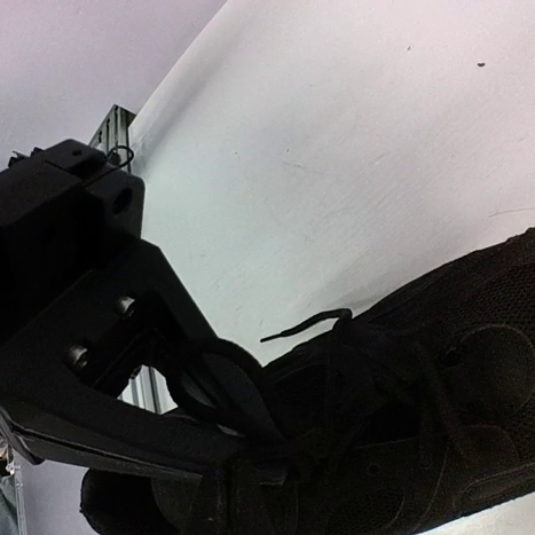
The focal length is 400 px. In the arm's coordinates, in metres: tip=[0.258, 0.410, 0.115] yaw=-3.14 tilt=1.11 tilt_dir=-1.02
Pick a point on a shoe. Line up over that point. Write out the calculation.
Shoe: pixel (449, 401)
Where the gripper would land: (239, 473)
Offset right in the picture ≈ 0.042 m
Offset up in the picture ≈ 0.015 m
Picture right, in the arm's axes = (cos(yaw), sin(yaw)) = (cos(-3.14), sin(-3.14)) = (-1.000, -0.002)
Picture up, in the arm's axes = (-sin(yaw), cos(yaw)) = (0.002, -1.000)
Move = offset right * picture right + offset up * picture up = 0.042 * (-1.000, -0.002) + 0.015 * (0.002, -1.000) = (-0.042, -0.015) m
New position = tip + move = (0.258, 0.410) + (-0.042, -0.015) = (0.216, 0.395) m
Distance to move = sqrt((-0.042)^2 + (-0.015)^2) = 0.045 m
Already lined up (within 0.02 m)? 0.045 >= 0.02, so no
